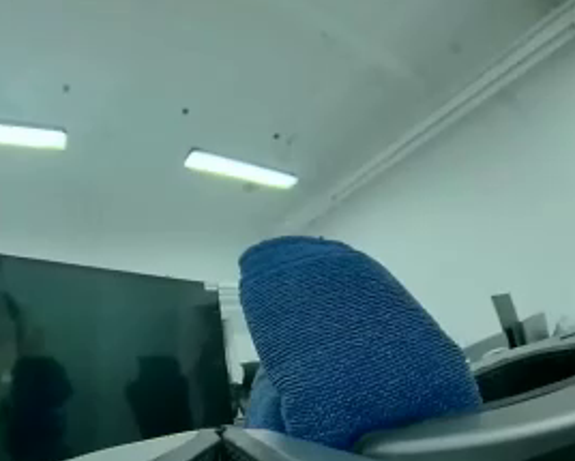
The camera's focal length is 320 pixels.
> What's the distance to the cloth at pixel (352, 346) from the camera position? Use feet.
Roughly 0.3 ft from the viewpoint.
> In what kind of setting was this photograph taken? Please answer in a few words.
An indoor room
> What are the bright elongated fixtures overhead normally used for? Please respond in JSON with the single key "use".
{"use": "lighting a room"}
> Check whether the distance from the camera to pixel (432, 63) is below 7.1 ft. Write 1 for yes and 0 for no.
0
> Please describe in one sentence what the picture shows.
The picture shows a folded blue textured cloth in front of the camera, with a large dark screen-like panel to the left and lit ceiling lights above.
